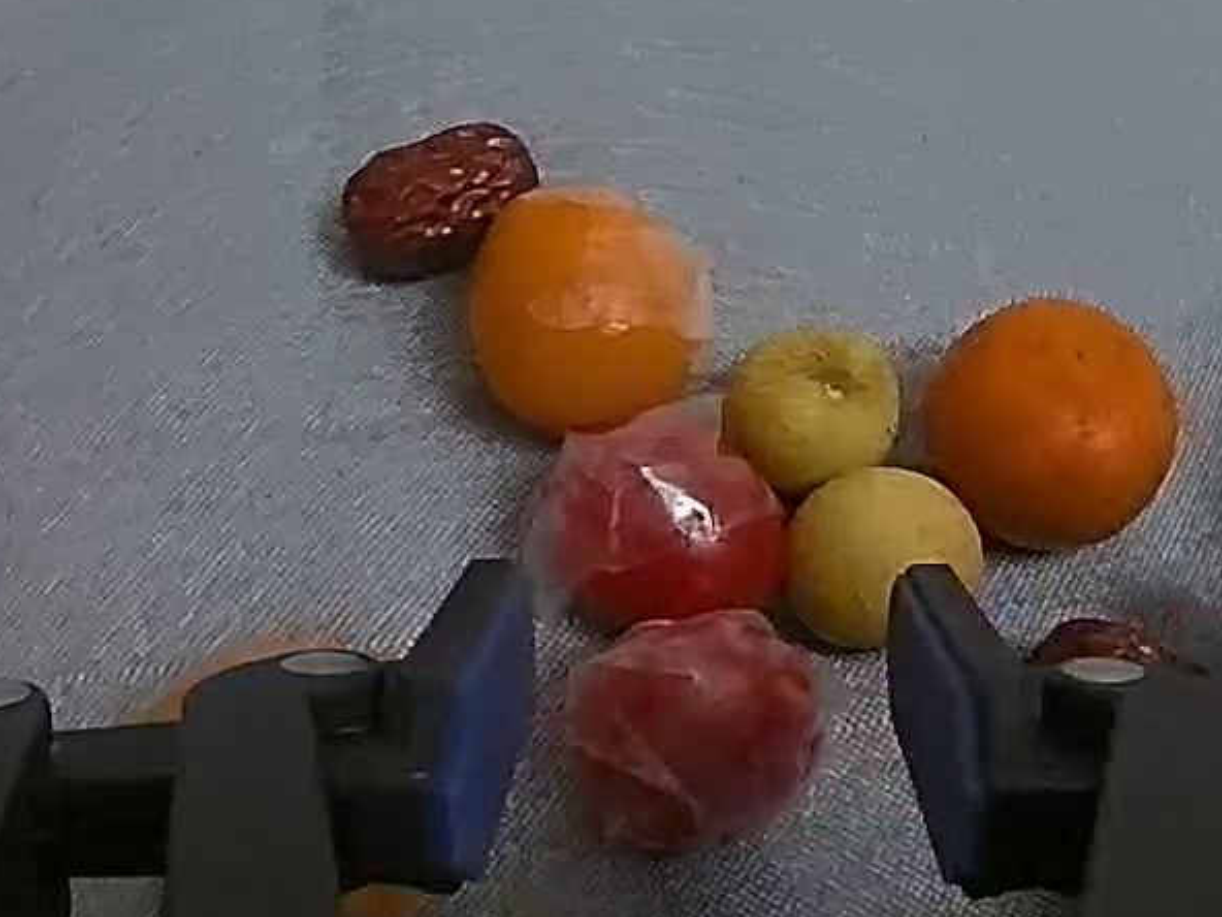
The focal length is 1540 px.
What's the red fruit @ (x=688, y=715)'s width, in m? 0.031 m.
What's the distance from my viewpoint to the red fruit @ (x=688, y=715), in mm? 181 mm.
